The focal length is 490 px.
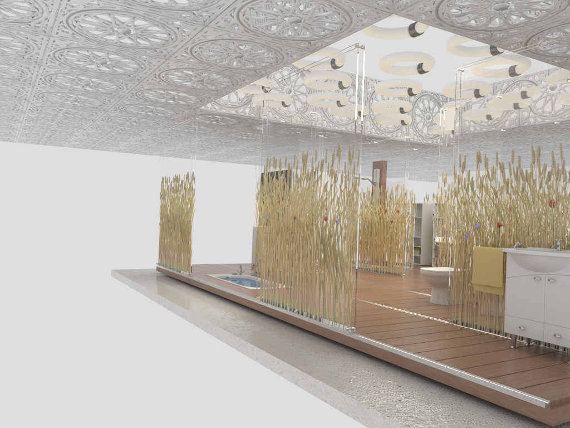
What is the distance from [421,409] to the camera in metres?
3.11

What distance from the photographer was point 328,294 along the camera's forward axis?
4.70 metres

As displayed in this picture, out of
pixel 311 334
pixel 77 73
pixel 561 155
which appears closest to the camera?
pixel 561 155

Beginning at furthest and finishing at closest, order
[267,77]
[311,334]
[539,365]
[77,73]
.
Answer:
[267,77] > [77,73] > [311,334] > [539,365]

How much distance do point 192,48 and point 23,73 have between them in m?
2.75

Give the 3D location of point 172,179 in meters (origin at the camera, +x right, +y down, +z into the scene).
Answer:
(-2.05, -0.62, 8.97)

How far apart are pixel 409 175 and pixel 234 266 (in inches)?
169

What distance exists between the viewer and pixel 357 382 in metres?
3.60

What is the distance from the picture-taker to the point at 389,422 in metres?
2.96

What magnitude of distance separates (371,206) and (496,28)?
5669 millimetres

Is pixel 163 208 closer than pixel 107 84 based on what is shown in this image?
No

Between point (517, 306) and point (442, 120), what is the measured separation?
3437mm

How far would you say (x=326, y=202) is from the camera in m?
4.77

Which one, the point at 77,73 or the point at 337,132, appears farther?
the point at 77,73

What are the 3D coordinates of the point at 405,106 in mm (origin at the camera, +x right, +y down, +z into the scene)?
(2089, -1857, 8555)

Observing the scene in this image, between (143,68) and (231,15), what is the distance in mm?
2099

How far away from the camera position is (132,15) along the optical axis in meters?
4.47

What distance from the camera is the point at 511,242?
4.43 metres

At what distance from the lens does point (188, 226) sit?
8.14m

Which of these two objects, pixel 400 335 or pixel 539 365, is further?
pixel 400 335

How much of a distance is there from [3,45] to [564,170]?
5754 mm

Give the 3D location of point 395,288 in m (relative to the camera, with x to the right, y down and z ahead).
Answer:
(1.67, 1.13, 7.45)

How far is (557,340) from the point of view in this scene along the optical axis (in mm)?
3735
